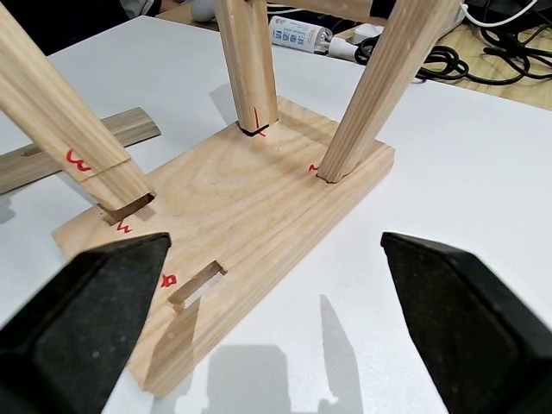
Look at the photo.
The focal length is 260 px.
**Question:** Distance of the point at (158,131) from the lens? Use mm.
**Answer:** ~280 mm

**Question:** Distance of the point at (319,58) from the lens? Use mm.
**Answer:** ~372 mm

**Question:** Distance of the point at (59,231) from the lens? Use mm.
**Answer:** ~187 mm

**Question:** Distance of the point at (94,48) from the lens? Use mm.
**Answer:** ~447 mm

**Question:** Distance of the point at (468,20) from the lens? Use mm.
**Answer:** ~446 mm

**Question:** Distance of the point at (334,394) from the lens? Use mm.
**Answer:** ~138 mm

